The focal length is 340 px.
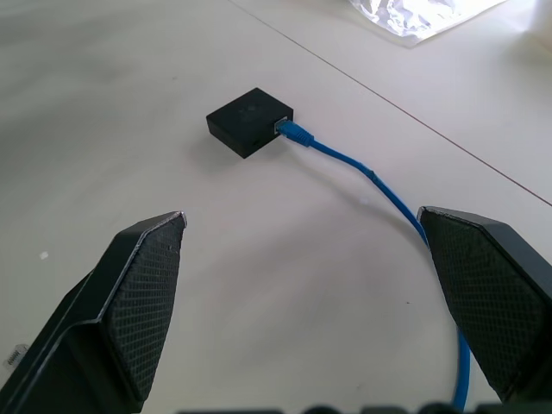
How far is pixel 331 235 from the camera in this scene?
0.202m

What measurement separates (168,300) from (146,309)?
0.49 inches

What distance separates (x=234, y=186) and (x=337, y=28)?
0.795 feet

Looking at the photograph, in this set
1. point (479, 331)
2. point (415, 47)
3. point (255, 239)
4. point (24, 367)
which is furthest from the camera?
point (415, 47)

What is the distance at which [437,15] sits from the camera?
366 millimetres

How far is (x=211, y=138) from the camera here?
26.2 centimetres

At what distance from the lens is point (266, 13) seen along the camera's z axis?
39.1 cm

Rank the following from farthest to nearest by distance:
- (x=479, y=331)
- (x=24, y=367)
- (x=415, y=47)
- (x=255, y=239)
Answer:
(x=415, y=47) → (x=255, y=239) → (x=479, y=331) → (x=24, y=367)

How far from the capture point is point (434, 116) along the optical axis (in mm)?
272

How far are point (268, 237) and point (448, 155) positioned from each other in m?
0.146

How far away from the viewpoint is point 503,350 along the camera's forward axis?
0.216ft

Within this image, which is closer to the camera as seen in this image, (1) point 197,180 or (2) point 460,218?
(2) point 460,218

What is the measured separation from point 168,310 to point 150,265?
1.5cm

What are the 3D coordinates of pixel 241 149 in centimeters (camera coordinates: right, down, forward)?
(-2.2, -4.1, 24.3)

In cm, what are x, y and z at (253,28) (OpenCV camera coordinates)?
(-2.1, -19.4, 36.9)

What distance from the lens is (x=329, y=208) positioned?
0.215 m

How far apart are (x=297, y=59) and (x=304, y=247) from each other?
0.698ft

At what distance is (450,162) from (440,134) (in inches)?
1.23

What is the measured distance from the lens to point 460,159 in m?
0.241

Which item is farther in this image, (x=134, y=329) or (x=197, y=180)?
(x=197, y=180)

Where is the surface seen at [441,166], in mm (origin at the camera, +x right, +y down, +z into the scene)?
(118, -28, 237)

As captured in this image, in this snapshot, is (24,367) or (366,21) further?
(366,21)

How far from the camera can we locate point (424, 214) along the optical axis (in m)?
0.100
